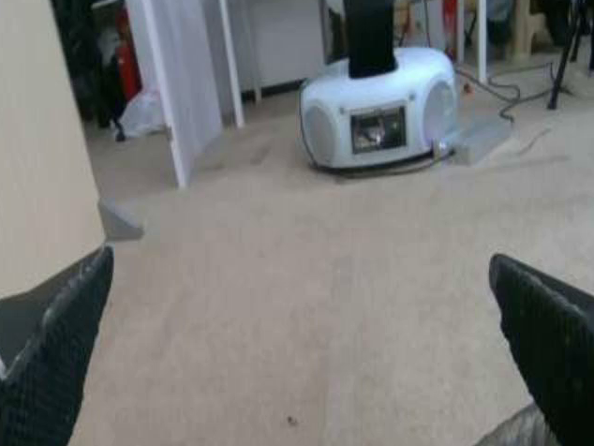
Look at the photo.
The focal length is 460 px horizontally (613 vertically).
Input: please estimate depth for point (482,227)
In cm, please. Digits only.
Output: 120.3
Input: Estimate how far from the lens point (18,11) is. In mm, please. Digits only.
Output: 1266
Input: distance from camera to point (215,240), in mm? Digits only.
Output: 1433
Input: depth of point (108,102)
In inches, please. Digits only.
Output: 135.4
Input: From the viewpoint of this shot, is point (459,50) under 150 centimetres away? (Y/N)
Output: N
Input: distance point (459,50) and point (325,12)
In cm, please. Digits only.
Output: 77.9
